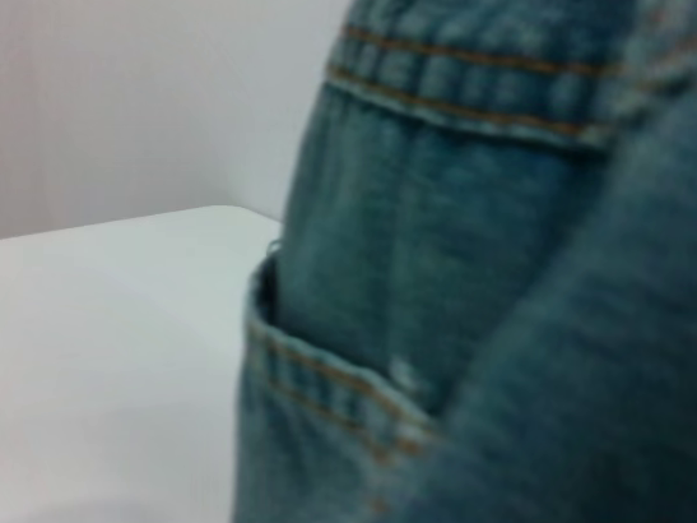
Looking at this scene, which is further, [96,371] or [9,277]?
[9,277]

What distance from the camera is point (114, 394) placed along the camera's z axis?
1.292 ft

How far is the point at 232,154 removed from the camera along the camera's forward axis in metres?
0.72

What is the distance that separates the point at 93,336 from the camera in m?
0.46

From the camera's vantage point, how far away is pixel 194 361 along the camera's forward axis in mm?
431

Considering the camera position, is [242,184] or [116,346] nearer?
[116,346]

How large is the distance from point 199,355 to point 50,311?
4.46 inches

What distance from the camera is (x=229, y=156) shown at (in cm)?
72.4

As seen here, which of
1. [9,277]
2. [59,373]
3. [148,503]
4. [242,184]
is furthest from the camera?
[242,184]

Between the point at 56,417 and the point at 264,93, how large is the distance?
375mm

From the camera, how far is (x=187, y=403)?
1.274 feet

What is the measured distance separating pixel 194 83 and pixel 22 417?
0.44m

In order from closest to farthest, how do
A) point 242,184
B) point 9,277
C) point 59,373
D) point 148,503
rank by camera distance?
1. point 148,503
2. point 59,373
3. point 9,277
4. point 242,184

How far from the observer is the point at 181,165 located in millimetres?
782

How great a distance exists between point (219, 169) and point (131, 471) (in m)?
0.44

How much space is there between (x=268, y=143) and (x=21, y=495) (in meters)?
0.42

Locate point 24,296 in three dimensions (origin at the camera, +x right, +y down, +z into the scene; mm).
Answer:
(-210, 23, 508)

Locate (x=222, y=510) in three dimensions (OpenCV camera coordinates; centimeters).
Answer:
(-5.0, 9.9, 31.2)

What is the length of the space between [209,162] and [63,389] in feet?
1.27

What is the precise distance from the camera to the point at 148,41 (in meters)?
0.77

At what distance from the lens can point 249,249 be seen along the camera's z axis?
0.62 metres

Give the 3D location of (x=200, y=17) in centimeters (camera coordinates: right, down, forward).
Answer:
(-13.5, -22.3, 70.7)

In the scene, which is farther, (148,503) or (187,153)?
(187,153)
